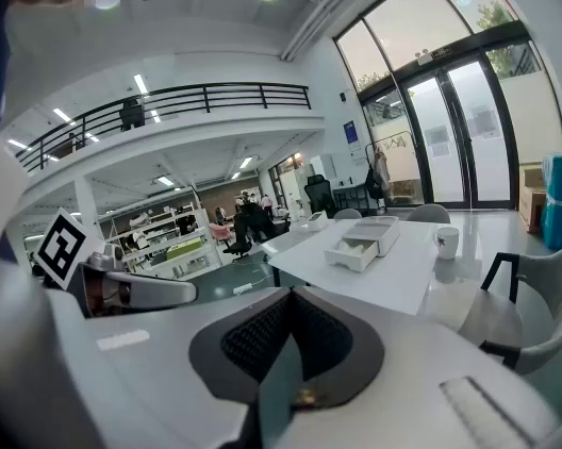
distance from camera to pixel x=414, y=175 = 2.25m.
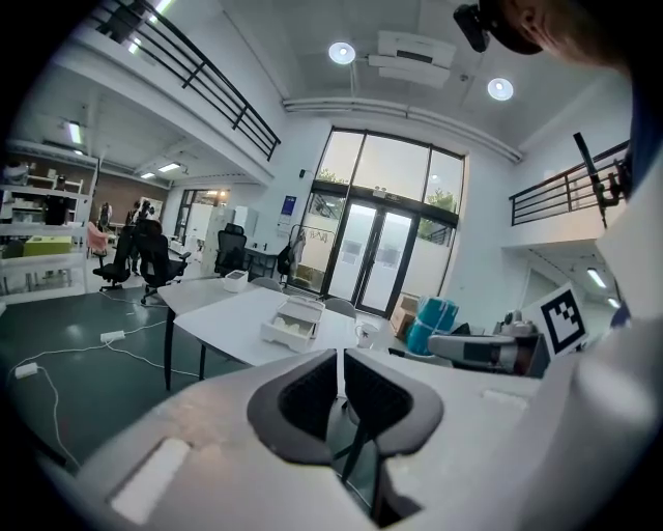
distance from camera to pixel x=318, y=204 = 3.43m.
